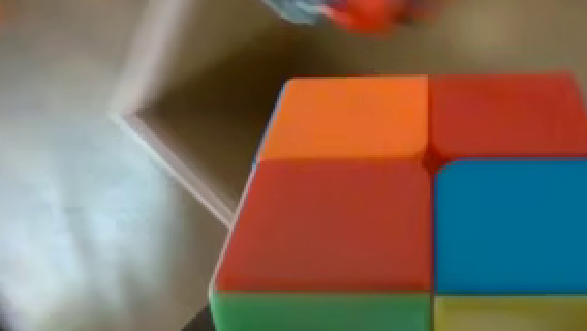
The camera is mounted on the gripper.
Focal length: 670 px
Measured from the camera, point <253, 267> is 78 mm away.
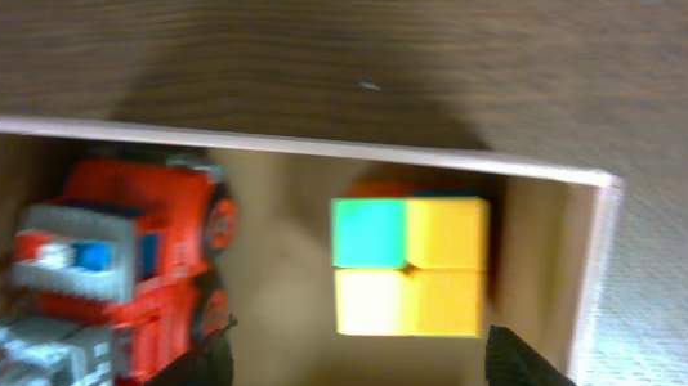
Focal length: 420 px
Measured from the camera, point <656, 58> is 172 mm away.
